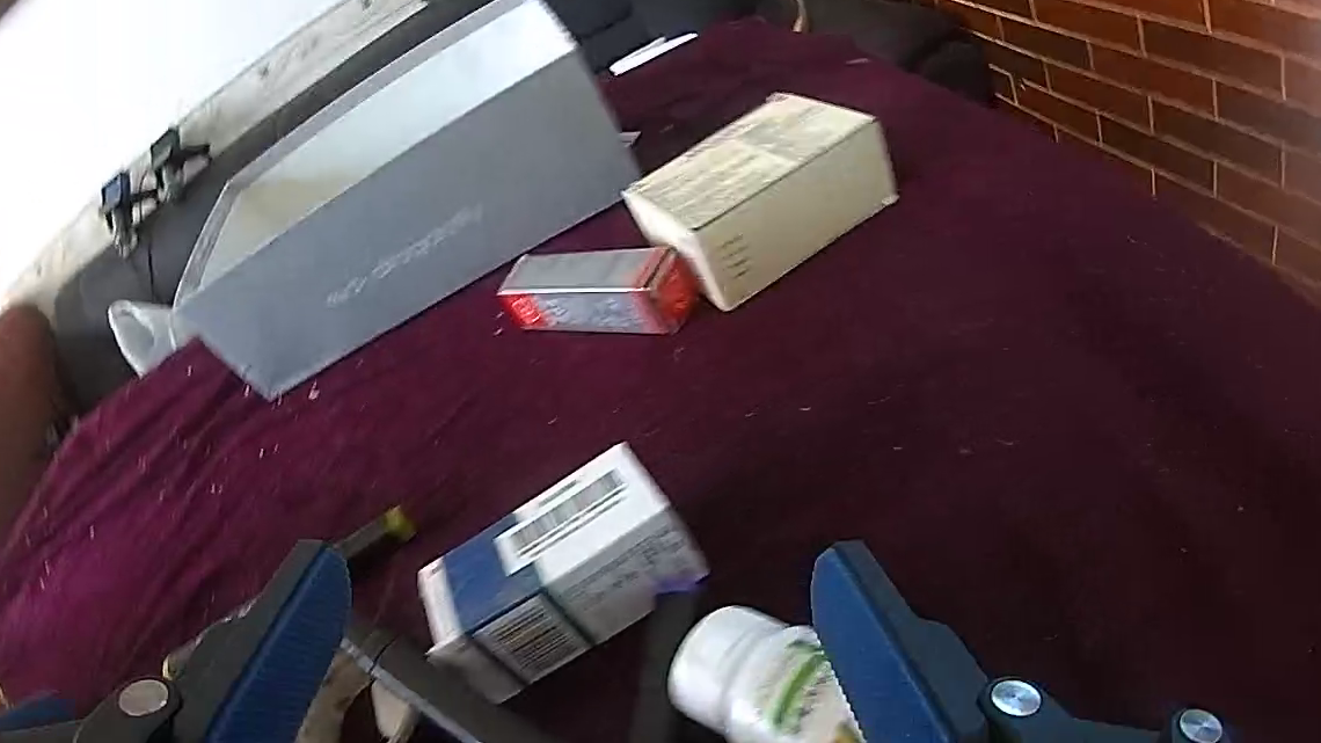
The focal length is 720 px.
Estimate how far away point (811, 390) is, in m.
0.240
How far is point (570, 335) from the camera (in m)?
0.340
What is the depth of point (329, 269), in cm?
39.8
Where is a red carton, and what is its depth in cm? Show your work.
Position in the image: (595, 293)
Edges: (599, 252), (599, 333)
Size in the image = 333 - 252 = 81 px
Actual size ≈ 3.7 cm
Depth = focal length · actual size / size in the image = 720 · 3.7 / 81 = 32.9 cm
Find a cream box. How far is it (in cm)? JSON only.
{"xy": [766, 195], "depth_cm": 27.5}
